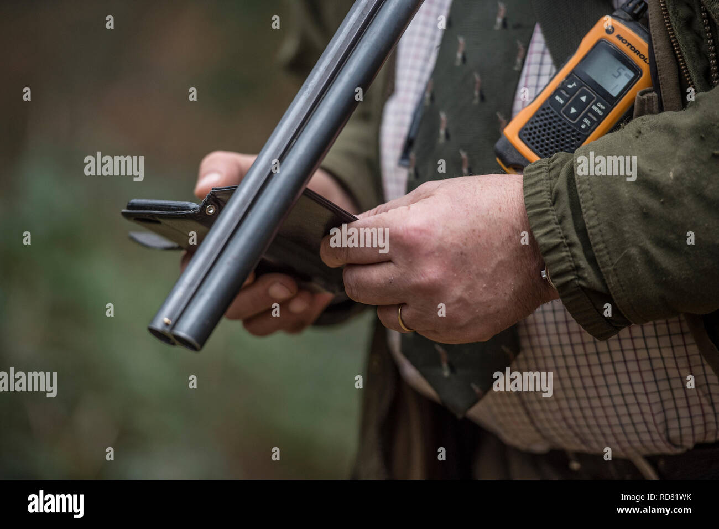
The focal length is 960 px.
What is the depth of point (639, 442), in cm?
64.1
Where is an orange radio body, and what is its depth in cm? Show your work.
Pixel: (581, 95)
Opposite edges: (505, 170), (647, 33)
Size in pixels = √((647 − 505)² + (170 − 33)²) = 197 px
True size ≈ 11.7 cm
Distance from the camera = focal length × true size / size in pixels = 960 × 11.7 / 197 = 57.0 cm
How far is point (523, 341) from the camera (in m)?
0.65
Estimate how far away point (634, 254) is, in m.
0.50
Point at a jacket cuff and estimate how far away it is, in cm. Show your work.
Pixel: (559, 243)
Opposite edges: (533, 162), (592, 335)
Size in pixels = √((592 − 533)² + (335 − 162)²) = 183 px
True size ≈ 9.8 cm
Distance from the camera = focal length × true size / size in pixels = 960 × 9.8 / 183 = 51.4 cm
